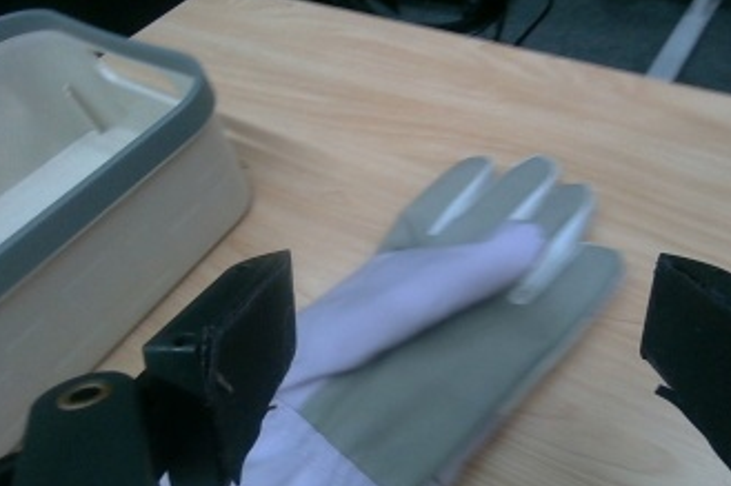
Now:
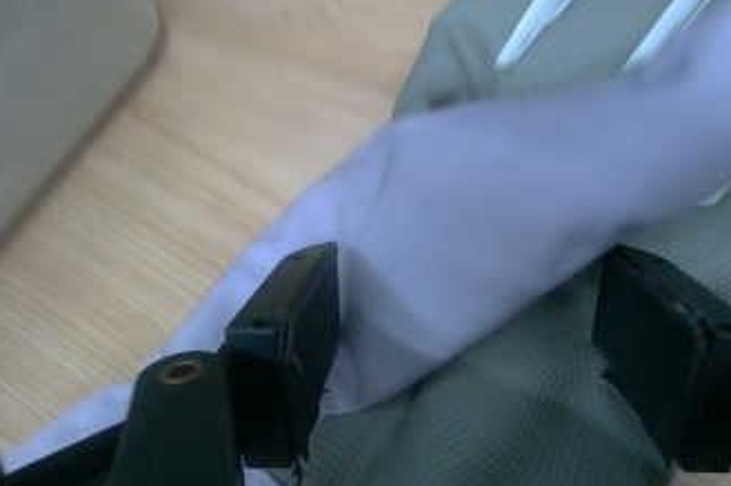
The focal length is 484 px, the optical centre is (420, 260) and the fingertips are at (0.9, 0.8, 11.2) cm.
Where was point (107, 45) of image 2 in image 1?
[225, 210]
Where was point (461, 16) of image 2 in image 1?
[415, 210]
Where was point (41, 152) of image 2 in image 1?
[181, 265]
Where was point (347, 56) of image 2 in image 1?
[354, 221]
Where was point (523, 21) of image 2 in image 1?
[445, 214]
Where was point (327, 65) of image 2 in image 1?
[343, 226]
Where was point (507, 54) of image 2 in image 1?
[437, 230]
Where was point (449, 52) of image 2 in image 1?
[406, 227]
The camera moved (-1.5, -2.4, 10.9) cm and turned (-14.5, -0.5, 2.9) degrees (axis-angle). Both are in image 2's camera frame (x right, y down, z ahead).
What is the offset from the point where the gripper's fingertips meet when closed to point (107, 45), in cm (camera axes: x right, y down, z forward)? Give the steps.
Same point in image 1: (225, 210)
Lens distortion: small
With the camera's turn undone = (225, 210) rotated by (14.5, 0.5, -2.9) degrees = (213, 91)
Parallax in x = 213 - 107 = 106 px
Pixels from centre = 213 - 420 = -207 px
Depth = (focal length * move right - pixels from centre * move ahead) / parallax = (484 * (-1.5) - (-207) * 10.9) / 106 = (-726 - (-2256.3)) / 106 = 1530.3 / 106 = 14.4 cm
Right of the camera = (x - centre x) * depth / focal length = (107 - 420) * 14.4 / 484 = -9.3 cm
Down from the camera = (y - centre y) * depth / focal length = (45 - 260) * 14.4 / 484 = -6.4 cm
From the fingertips = (right, down, depth) - fingertips = (-9.3, -6.4, 14.4) - (0.9, 0.8, 11.2) = (-10.2, -7.2, 3.2) cm
Is that point where the fingertips would close? no
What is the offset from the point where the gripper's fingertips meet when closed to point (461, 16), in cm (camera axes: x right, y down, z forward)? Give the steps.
Same point in image 1: (415, 210)
Lens distortion: small
With the camera's turn undone = (415, 210) rotated by (14.5, 0.5, -2.9) degrees = (413, 80)
Parallax in y = 80 - 16 = 64 px
Pixels from centre = 80 - 260 = -180 px
Depth = (focal length * move down - pixels from centre * move ahead) / parallax = (484 * (-2.4) - (-180) * 10.9) / 64 = (-1161.6 - (-1962)) / 64 = 800.4 / 64 = 12.5 cm
Right of the camera = (x - centre x) * depth / focal length = (461 - 420) * 12.5 / 484 = 1.1 cm
Down from the camera = (y - centre y) * depth / focal length = (16 - 260) * 12.5 / 484 = -6.3 cm
From the fingertips = (right, down, depth) - fingertips = (1.1, -6.3, 12.5) - (0.9, 0.8, 11.2) = (0.2, -7.1, 1.3) cm
Is that point where the fingertips would close? no
